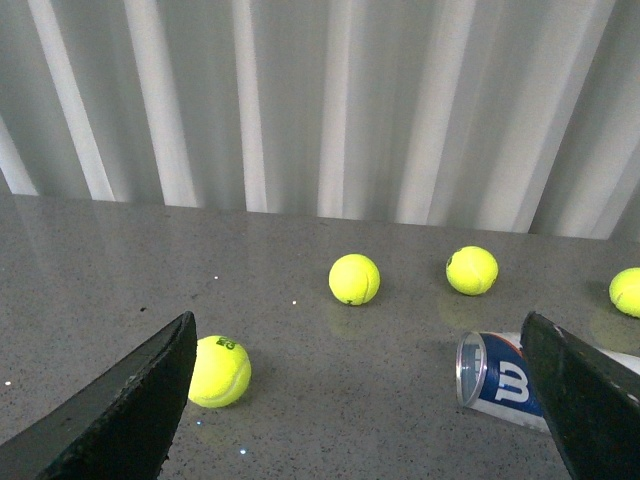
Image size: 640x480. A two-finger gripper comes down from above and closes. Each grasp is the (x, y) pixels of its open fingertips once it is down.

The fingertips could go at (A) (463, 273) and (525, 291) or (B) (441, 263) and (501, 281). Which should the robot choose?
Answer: B

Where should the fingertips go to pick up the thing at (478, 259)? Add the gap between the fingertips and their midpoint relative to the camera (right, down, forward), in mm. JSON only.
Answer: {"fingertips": [[441, 266], [501, 279]], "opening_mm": 80, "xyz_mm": [212, 38, 556]}

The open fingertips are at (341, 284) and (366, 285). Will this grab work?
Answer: No

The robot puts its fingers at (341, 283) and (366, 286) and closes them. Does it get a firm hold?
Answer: No

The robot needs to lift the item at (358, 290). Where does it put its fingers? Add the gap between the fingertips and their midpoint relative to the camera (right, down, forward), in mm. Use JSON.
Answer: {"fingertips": [[321, 280], [385, 283]], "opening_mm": 85, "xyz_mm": [45, 47, 524]}

